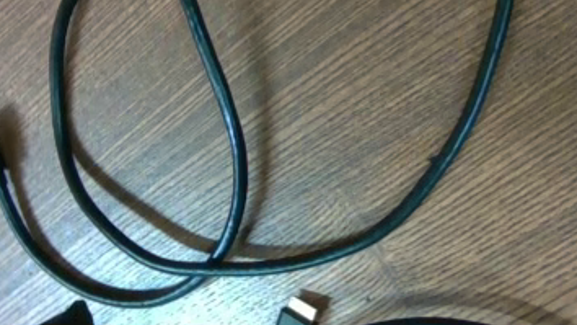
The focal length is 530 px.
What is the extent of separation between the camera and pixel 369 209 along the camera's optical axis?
19.7 centimetres

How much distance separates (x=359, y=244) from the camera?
0.194 meters

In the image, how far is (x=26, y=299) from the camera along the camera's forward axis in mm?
266

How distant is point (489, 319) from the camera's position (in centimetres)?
18.2

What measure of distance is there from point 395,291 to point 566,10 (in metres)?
0.116

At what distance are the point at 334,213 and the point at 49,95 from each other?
14.5cm

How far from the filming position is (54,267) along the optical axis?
10.08 inches

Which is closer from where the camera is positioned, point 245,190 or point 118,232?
point 245,190

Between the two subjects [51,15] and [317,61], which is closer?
[317,61]

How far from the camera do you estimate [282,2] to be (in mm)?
207

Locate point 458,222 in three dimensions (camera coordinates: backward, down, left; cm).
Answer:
(-18.4, 2.2, -6.1)

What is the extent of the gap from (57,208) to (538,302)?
0.209 meters

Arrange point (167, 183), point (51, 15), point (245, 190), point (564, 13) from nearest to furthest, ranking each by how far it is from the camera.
1. point (564, 13)
2. point (245, 190)
3. point (167, 183)
4. point (51, 15)

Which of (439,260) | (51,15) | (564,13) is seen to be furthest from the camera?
(51,15)

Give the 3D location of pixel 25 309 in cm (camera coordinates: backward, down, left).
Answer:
(-26.6, 6.9, 12.3)

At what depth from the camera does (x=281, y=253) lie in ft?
0.697

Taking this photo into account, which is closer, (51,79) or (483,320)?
(483,320)

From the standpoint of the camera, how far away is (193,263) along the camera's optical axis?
219 millimetres

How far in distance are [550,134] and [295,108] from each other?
0.094m

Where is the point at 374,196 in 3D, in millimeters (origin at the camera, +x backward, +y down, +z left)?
(-196, 13, -32)

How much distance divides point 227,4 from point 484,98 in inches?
4.30

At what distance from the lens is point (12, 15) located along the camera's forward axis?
26.2 centimetres

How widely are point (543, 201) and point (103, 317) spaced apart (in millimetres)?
194
